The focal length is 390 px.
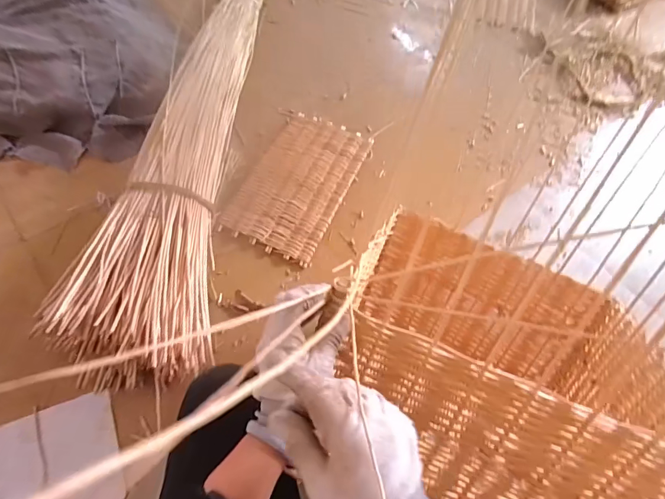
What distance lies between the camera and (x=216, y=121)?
1.086m

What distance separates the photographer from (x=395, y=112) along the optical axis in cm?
132.2

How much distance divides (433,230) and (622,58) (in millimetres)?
1436

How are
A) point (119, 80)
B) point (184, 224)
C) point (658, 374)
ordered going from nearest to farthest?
point (658, 374), point (184, 224), point (119, 80)

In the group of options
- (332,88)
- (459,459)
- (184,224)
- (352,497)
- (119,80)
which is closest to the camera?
(352,497)

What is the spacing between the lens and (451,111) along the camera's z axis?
4.419 feet

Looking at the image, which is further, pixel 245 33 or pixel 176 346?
pixel 245 33

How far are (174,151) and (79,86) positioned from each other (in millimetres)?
405

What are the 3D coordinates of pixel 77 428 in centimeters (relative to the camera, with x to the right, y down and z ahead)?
(-49.8, 35.0, 77.1)

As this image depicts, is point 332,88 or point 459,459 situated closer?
point 459,459

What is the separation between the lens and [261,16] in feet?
5.044

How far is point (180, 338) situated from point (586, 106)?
150.6 cm

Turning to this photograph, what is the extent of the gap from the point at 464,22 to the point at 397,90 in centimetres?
53.1

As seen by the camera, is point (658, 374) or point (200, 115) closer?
point (658, 374)

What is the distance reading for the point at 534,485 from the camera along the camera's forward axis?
1.431 ft

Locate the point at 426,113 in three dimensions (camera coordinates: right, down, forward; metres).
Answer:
(0.316, -0.459, 1.331)

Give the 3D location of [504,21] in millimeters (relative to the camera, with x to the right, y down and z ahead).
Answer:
(715, -950, 1642)

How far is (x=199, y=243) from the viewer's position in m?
0.870

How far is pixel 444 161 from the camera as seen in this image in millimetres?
1226

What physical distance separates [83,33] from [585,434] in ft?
5.213

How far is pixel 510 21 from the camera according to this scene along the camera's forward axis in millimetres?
1650

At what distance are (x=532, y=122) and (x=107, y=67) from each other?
1344mm

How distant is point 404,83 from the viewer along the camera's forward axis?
1402 mm
